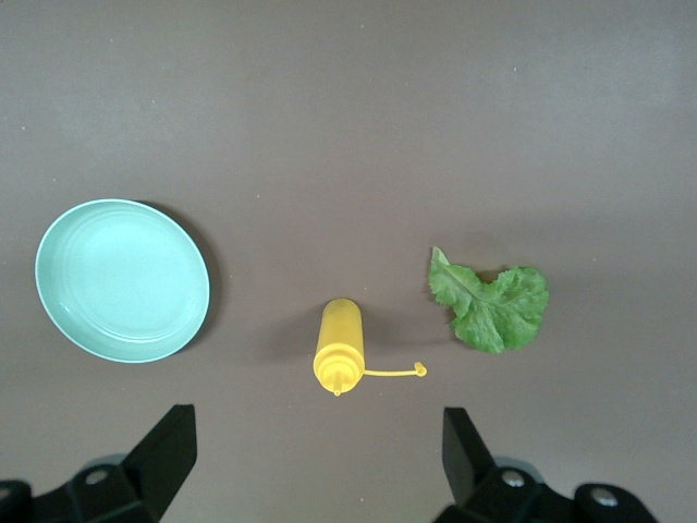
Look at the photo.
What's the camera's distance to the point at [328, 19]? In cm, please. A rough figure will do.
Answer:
44 centimetres.
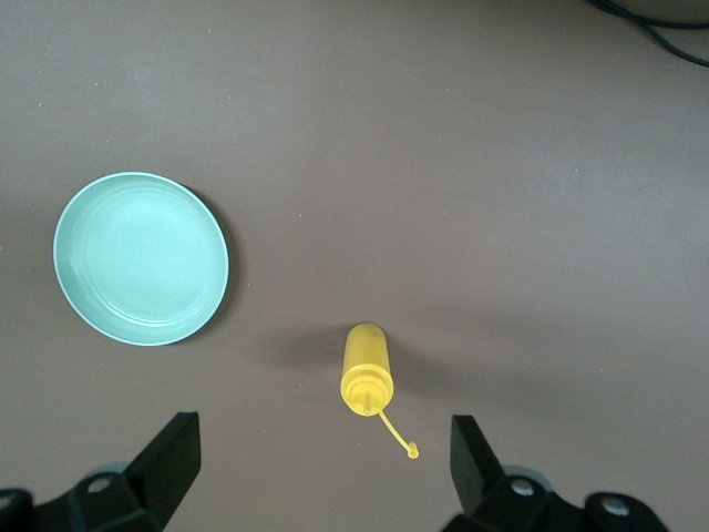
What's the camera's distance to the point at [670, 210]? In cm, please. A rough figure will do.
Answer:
49 centimetres.
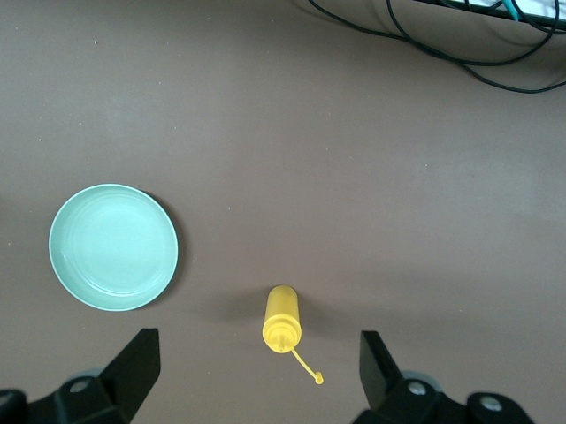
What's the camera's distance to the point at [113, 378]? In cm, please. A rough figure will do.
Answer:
11 centimetres.
